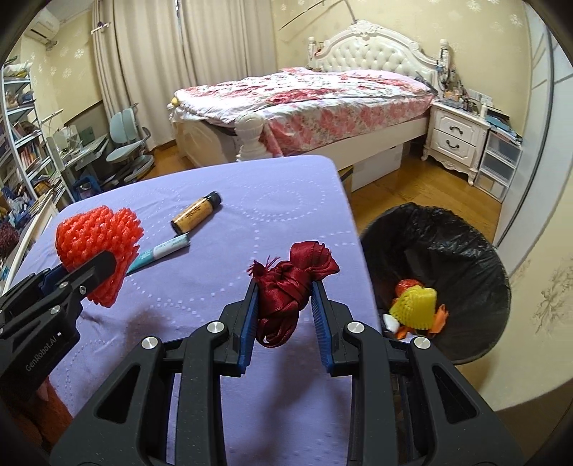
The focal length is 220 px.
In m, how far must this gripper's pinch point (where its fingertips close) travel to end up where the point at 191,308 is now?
0.098

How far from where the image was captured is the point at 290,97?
32.32 inches

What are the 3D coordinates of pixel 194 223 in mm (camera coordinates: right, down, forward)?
(-107, -9, 241)

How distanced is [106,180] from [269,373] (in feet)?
9.626

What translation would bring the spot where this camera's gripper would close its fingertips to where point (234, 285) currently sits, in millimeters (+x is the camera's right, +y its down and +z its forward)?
(-47, 11, 55)

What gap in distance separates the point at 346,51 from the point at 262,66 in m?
1.308

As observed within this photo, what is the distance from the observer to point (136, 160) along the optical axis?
2.059 metres

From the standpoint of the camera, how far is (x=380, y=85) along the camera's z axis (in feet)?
4.055

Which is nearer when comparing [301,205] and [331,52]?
[301,205]

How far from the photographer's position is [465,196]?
1257 mm

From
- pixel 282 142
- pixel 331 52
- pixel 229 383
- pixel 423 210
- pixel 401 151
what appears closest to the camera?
pixel 229 383

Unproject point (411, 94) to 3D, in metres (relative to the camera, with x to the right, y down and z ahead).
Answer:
(0.883, -0.977, 1.162)

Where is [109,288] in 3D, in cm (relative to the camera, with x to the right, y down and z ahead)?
(-12.5, 4.0, 11.4)

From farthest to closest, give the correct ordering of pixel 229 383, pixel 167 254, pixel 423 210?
pixel 423 210 > pixel 167 254 > pixel 229 383

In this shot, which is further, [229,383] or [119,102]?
[119,102]

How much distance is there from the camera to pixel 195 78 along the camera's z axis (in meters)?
2.197

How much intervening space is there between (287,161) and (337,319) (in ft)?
0.977

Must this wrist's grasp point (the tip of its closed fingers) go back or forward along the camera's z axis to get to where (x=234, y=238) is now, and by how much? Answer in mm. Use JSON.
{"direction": "forward", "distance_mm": 99}

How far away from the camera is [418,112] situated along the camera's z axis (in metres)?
1.257

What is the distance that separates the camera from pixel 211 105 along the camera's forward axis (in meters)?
0.883

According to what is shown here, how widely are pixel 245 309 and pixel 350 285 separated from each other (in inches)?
4.22

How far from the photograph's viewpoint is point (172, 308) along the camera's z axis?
0.171m

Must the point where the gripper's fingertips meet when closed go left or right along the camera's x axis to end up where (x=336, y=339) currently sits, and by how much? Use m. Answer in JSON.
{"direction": "right", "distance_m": 0.017}

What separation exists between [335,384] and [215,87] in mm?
2280

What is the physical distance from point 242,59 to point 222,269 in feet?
10.901

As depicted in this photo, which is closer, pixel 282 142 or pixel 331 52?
pixel 282 142

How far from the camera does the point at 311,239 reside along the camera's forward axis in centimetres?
21.3
